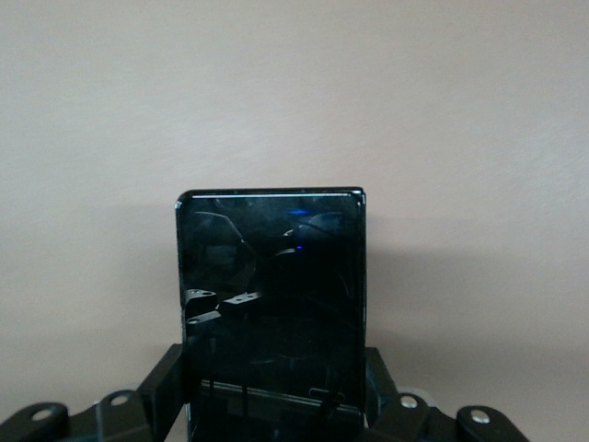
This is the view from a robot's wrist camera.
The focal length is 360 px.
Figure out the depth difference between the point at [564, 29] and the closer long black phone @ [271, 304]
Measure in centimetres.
6.0 cm.
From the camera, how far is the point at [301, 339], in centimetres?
13.3 cm.
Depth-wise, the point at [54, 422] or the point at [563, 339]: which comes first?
The point at [54, 422].
